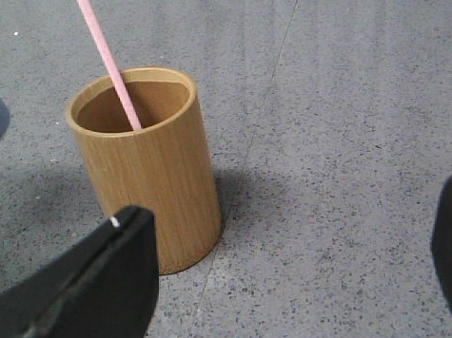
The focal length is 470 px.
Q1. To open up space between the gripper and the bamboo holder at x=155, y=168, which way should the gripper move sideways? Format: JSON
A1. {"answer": "right"}

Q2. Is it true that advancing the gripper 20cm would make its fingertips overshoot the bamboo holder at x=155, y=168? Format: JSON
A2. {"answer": true}

